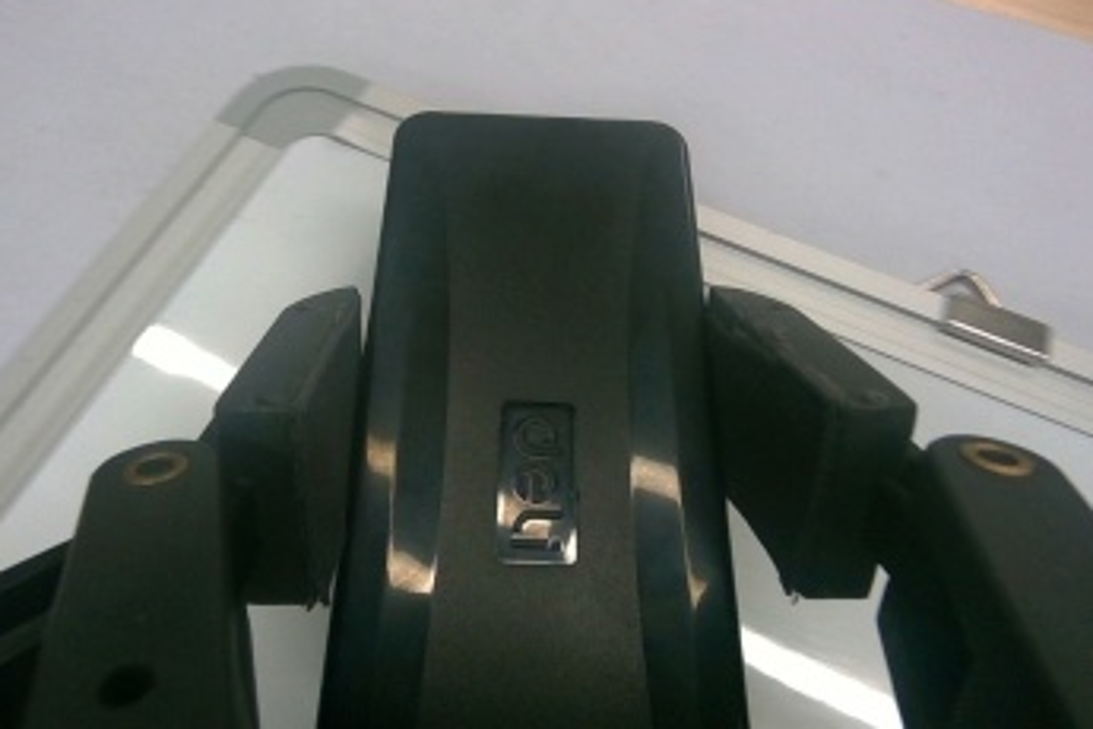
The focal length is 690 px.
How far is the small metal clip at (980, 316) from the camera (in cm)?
13.9
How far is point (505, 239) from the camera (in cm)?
9.5
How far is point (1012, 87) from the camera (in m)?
0.178
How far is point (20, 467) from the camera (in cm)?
11.7
